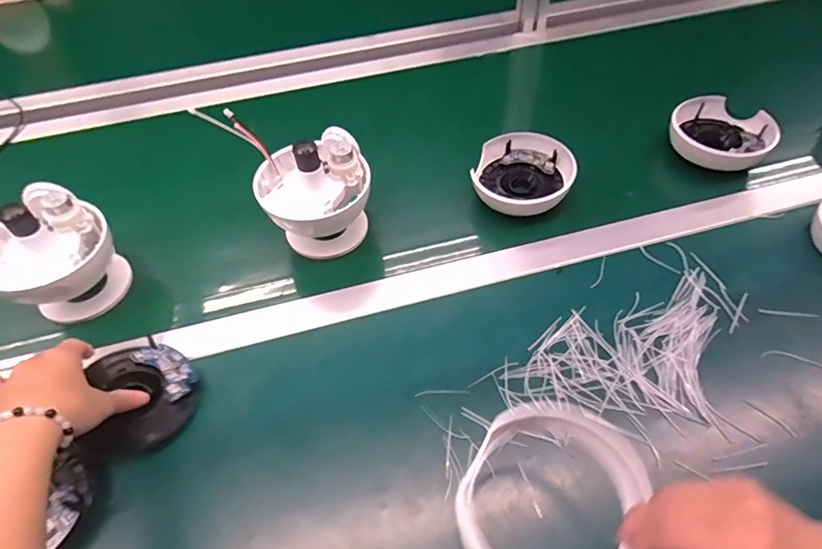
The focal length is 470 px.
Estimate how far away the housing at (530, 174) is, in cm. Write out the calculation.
Edges: (469, 174), (577, 174)
Actual size ≈ 12.4 cm
Size in pixels = 577 − 469 = 108 px
Depth = focal length × actual size / size in pixels = 470 × 12.4 / 108 = 54.0 cm
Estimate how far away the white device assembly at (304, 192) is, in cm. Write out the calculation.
Edges: (330, 126), (330, 258)
Actual size ≈ 14.0 cm
Size in pixels = 258 − 126 = 132 px
Depth = focal length × actual size / size in pixels = 470 × 14.0 / 132 = 49.8 cm
